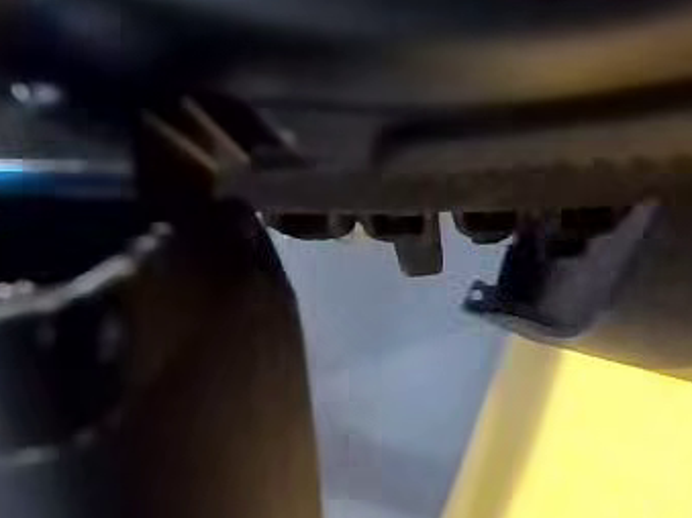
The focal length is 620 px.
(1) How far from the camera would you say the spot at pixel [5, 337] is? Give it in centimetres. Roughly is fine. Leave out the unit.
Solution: 4
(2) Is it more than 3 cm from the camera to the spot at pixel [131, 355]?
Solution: yes
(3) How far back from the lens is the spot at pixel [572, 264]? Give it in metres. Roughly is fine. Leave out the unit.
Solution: 0.12
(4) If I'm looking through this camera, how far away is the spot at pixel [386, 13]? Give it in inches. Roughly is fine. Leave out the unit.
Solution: 2
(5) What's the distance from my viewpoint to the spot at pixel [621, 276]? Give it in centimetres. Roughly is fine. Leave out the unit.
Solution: 10
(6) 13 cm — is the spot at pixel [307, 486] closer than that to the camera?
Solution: yes
